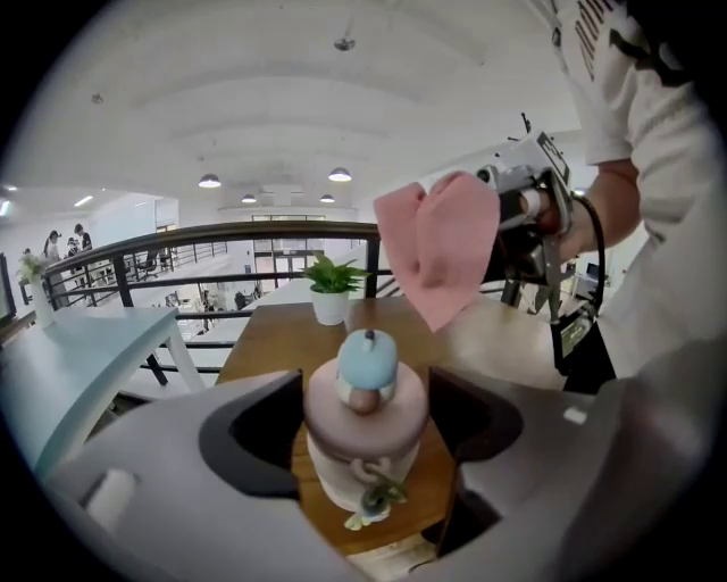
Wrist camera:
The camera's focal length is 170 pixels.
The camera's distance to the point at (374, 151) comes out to 411cm.
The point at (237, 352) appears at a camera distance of 30cm.
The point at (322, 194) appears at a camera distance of 612cm.
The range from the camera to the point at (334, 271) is 43cm.
